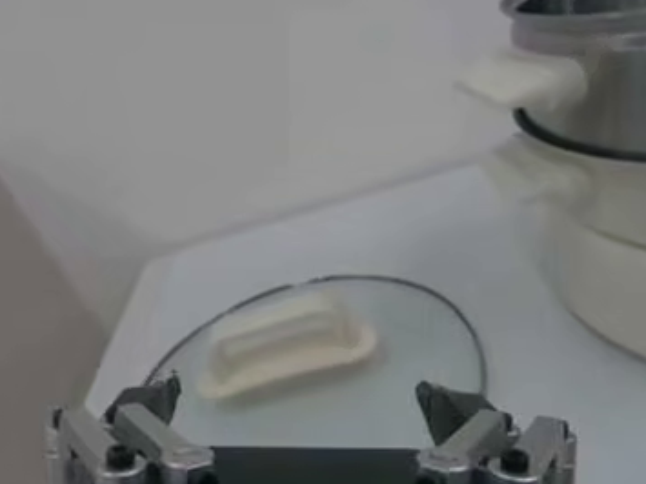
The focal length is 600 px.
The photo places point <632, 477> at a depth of 0.33 meters.
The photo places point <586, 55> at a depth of 0.30 meters.
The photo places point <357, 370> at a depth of 0.45 meters.
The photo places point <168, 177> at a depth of 0.73 meters.
